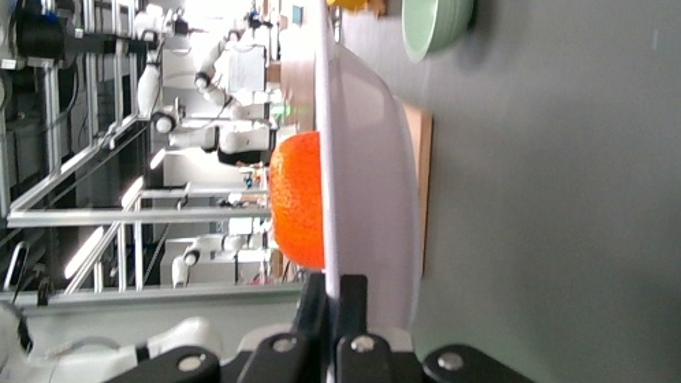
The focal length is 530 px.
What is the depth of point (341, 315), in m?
0.135
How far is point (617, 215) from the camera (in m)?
0.358
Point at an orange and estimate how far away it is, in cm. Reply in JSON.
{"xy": [294, 168], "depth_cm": 23.6}
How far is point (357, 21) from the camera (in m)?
1.201
